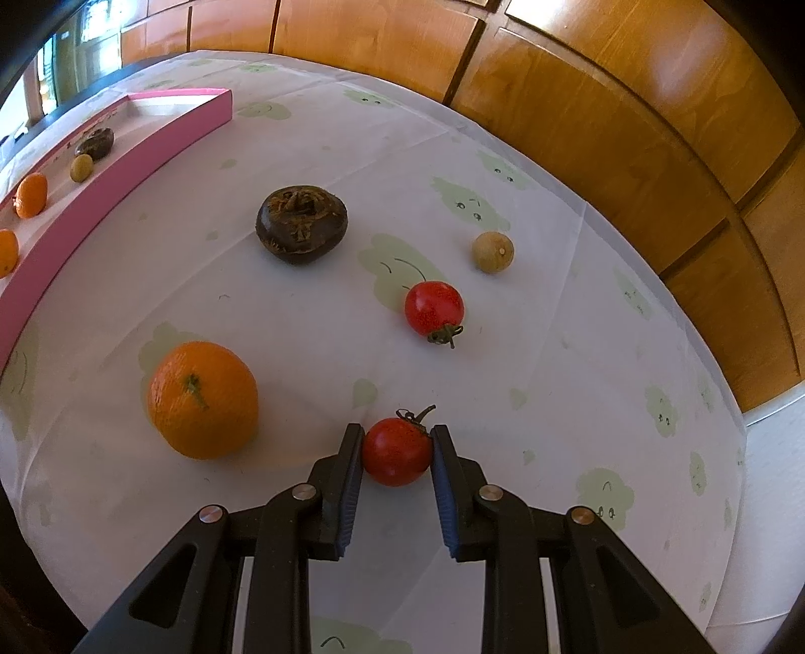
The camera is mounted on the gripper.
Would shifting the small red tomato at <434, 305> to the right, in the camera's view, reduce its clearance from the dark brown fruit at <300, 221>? no
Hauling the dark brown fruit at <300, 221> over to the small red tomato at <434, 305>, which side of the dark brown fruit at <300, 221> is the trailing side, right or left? left
